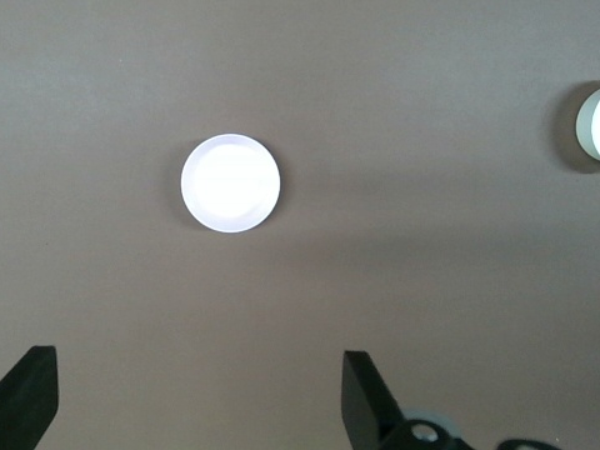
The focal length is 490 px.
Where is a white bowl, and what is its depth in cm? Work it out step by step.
Position in the image: (231, 176)
Edge pixels: (181, 183), (279, 183)
Apparent span = 279 - 181 = 98 px
Physical span ≈ 12.1 cm
Distance = focal length × physical span / apparent span = 490 × 12.1 / 98 = 60.5 cm
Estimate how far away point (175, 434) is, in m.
0.657
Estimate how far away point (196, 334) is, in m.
0.642
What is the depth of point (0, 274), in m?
0.634
